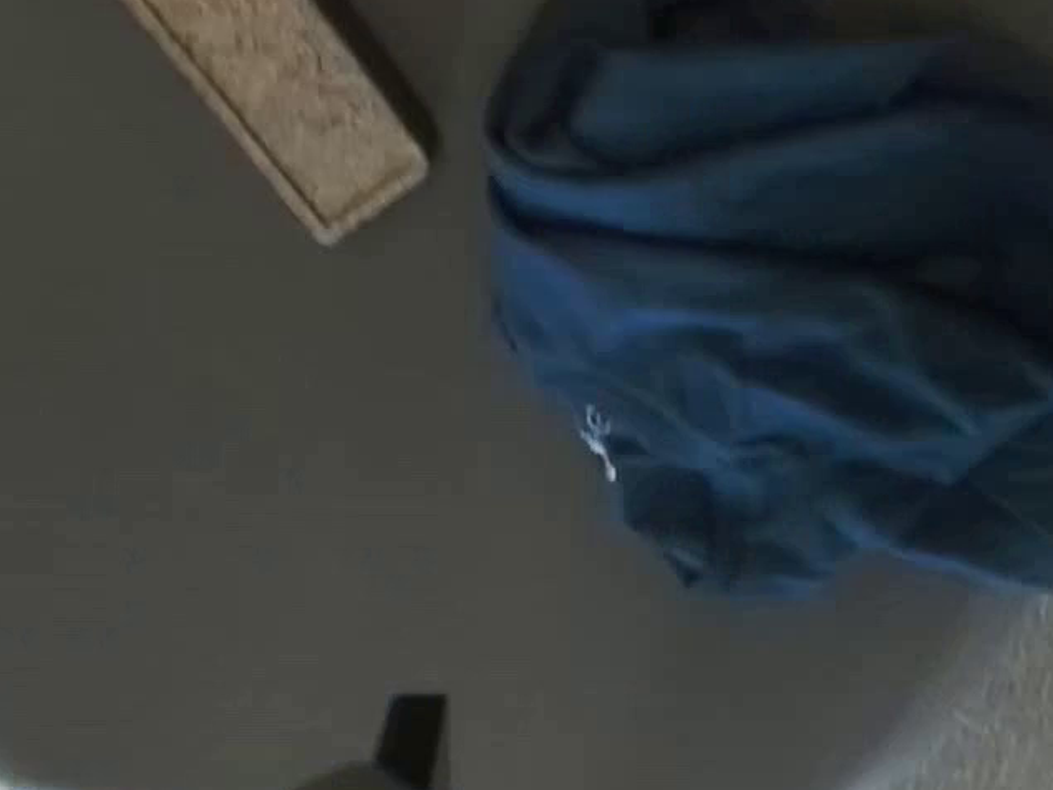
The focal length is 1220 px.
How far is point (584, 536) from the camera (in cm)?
50.8
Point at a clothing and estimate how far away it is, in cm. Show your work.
Pixel: (894, 301)
Edges: (804, 590), (994, 51)
Apparent size = sqrt((994 - 804)**2 + (590 - 51)**2) = 572 px
Real size ~ 19.6 cm
Depth = focal length * real size / apparent size = 1220 * 19.6 / 572 = 41.8 cm
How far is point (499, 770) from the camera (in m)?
0.579
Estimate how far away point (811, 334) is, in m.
0.403
